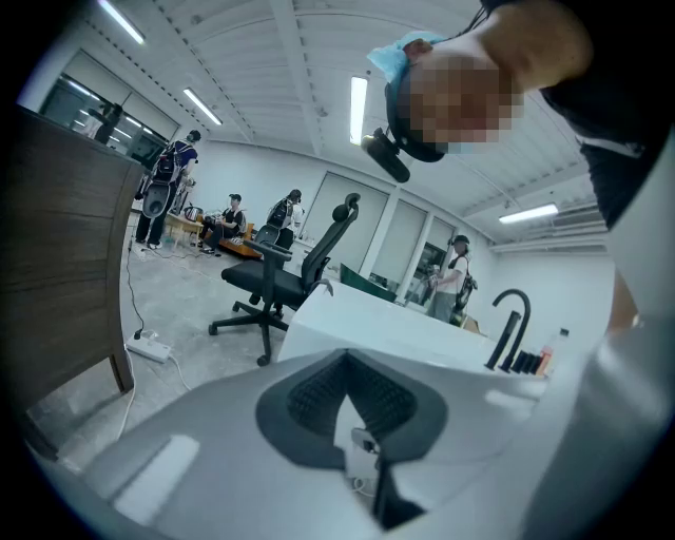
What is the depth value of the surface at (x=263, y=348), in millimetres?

871 millimetres

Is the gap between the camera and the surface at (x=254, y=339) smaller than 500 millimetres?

No

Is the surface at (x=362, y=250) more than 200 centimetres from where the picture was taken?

Yes

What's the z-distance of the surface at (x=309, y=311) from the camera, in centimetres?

34.2 centimetres

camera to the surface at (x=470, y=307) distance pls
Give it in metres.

3.241 metres

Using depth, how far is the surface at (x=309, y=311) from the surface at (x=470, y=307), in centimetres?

449.9 centimetres

